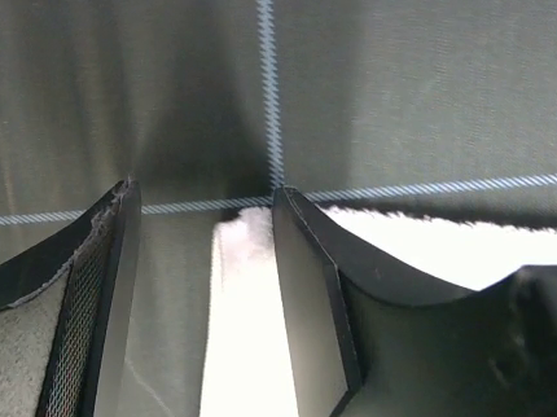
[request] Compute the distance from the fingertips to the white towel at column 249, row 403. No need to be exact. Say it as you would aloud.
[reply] eight centimetres
